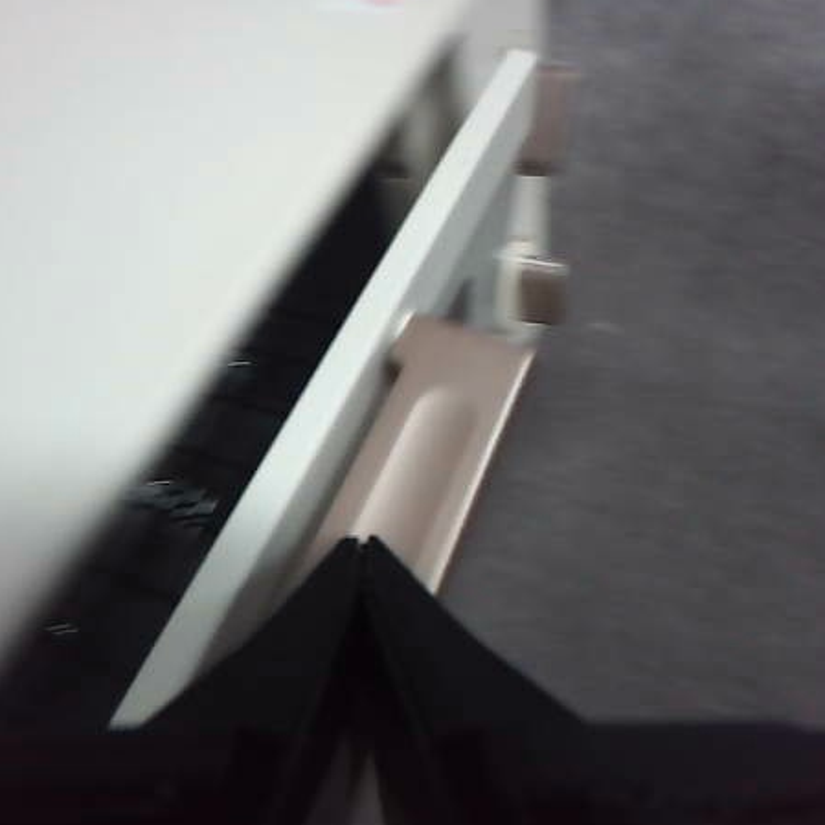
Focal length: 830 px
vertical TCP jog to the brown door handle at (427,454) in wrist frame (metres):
up by 0.009
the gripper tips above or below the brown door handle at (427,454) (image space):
below
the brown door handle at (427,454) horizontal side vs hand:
right
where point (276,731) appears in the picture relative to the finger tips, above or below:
below
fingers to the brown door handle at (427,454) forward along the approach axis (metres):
0.031
